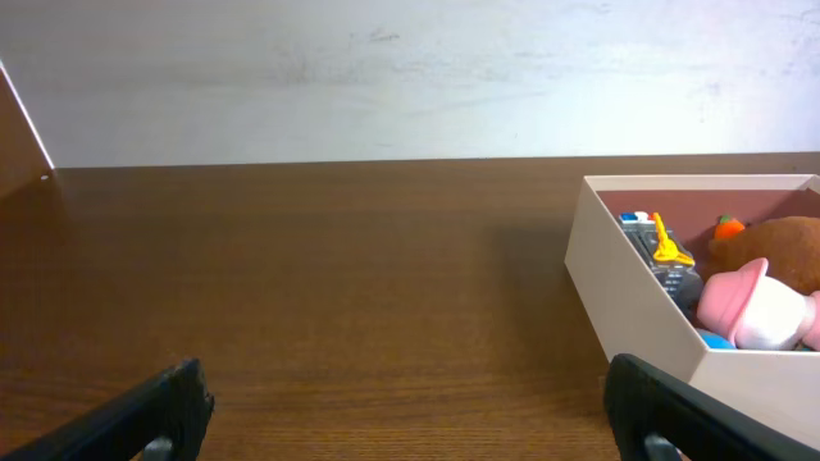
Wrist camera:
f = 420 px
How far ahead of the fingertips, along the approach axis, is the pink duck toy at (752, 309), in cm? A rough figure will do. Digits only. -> 13
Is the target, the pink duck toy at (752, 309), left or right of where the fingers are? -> right
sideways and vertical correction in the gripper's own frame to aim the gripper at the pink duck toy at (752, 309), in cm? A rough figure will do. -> right: 20, then down: 8
